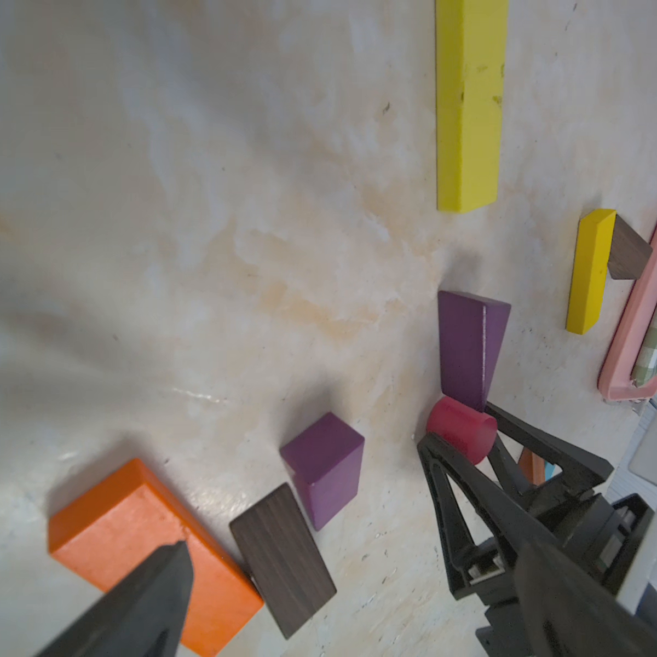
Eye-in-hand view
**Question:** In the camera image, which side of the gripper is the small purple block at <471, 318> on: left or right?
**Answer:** right

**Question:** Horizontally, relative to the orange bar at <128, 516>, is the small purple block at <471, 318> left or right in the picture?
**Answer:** right

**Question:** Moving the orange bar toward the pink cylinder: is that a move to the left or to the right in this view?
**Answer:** right

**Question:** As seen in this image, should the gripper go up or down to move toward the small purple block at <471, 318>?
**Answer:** up

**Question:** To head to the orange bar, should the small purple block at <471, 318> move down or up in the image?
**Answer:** down

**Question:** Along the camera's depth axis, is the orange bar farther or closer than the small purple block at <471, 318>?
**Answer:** closer

